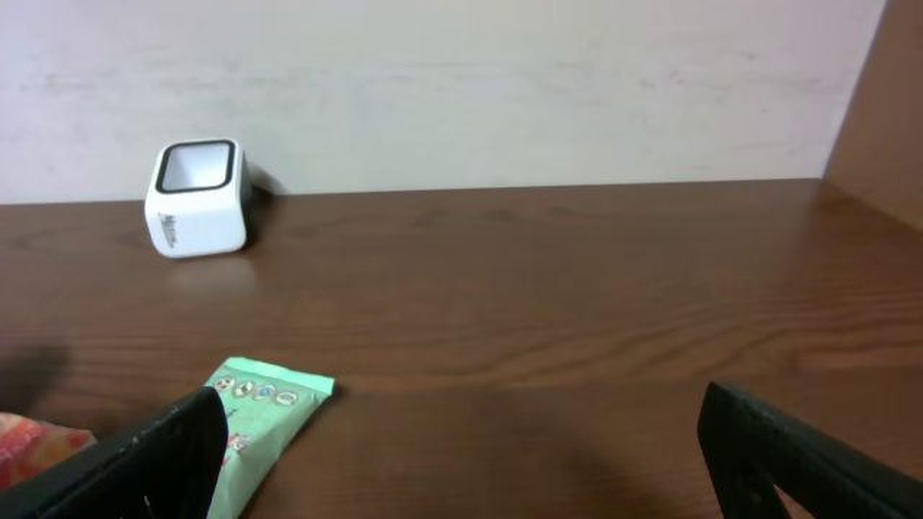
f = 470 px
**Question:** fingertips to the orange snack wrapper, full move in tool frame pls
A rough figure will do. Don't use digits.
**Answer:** twenty-two centimetres left, twelve centimetres down and eleven centimetres forward

